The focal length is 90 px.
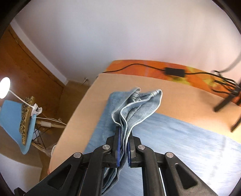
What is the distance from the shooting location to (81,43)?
0.39 meters

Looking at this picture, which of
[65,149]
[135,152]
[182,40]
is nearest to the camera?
[135,152]

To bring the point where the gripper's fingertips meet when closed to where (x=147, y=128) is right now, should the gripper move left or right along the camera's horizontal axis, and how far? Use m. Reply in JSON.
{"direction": "right", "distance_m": 0.055}

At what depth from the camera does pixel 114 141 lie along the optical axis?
0.09 meters

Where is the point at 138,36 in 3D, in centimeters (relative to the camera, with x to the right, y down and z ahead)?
(5.4, -21.4, 24.1)

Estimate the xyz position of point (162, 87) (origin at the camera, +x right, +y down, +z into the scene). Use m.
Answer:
(0.105, -0.042, 0.226)

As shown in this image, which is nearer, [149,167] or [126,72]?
[149,167]

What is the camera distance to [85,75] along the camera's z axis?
31.21 inches

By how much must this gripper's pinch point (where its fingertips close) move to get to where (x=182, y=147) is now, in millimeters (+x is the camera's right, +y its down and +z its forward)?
(118, 48, 13)

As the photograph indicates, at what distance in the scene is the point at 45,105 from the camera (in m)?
1.01

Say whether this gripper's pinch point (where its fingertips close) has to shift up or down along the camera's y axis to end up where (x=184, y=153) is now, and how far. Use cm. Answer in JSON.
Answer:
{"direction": "down", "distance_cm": 5.9}

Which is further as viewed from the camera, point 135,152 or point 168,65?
point 168,65

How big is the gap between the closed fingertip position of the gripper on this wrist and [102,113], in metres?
0.13

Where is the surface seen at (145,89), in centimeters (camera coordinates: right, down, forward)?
(6.4, -3.9, 24.2)

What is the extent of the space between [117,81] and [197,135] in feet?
0.88

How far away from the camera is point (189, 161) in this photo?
0.394 ft

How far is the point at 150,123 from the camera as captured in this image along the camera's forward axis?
193 mm

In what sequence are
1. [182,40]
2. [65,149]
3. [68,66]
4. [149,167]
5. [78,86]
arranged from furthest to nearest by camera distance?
[78,86]
[68,66]
[65,149]
[182,40]
[149,167]

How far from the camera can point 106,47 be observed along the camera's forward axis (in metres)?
0.36

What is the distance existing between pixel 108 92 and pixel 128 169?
22.2 cm

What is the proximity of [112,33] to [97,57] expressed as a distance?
0.22 m

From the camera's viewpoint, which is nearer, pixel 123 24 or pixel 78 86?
pixel 123 24

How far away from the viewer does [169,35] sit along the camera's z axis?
18.3cm

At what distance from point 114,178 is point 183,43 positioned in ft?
1.10

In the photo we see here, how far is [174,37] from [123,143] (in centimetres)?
27.8

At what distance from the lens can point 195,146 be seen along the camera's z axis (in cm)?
12.9

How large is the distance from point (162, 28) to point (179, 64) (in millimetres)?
126
